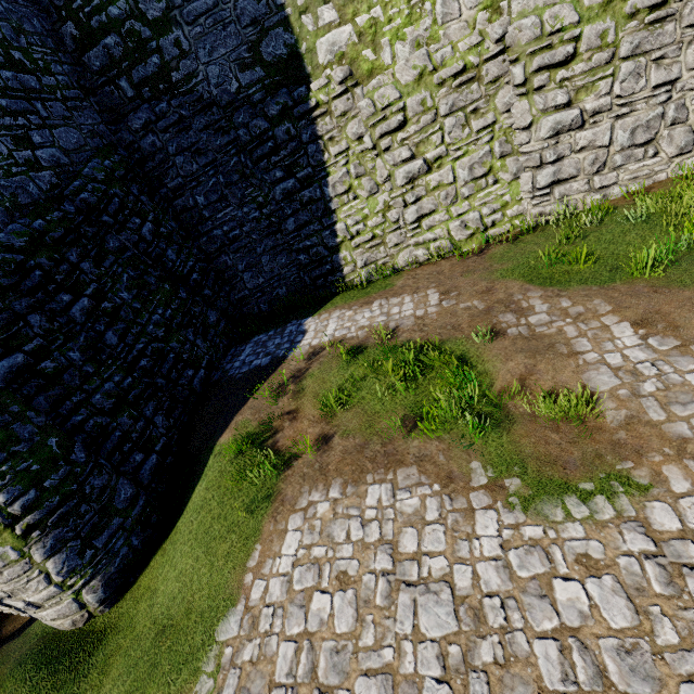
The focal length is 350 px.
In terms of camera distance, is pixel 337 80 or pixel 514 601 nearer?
pixel 514 601

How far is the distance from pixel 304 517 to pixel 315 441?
151 cm

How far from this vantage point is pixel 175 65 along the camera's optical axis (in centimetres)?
955

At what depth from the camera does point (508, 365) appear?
609 cm

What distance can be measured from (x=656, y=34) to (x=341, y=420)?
11.2 m

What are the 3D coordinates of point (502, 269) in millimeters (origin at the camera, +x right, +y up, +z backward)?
(3770, 1878, -8406)

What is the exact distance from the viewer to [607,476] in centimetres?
421

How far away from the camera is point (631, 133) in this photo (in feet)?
28.5

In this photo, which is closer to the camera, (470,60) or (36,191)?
(36,191)

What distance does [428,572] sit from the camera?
4.12 meters

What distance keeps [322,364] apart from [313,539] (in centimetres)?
383

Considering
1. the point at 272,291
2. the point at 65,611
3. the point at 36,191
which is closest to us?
the point at 65,611

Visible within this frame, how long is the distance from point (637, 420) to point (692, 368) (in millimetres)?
1144

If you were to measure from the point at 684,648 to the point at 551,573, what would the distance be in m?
1.02

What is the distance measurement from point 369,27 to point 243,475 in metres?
11.0

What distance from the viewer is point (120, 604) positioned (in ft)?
19.6

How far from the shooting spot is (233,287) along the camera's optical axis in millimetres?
11633

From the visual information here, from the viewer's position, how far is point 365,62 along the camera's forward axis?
9086mm

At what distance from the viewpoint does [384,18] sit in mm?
8586

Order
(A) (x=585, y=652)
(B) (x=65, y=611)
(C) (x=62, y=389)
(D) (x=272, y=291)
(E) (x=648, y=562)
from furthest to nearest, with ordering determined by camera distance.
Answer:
(D) (x=272, y=291), (C) (x=62, y=389), (B) (x=65, y=611), (E) (x=648, y=562), (A) (x=585, y=652)

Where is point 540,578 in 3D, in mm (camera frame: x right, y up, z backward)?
(2048, -2450, -3672)

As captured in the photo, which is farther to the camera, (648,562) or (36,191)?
(36,191)

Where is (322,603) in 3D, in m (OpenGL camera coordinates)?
(-0.30, -3.17, -4.29)
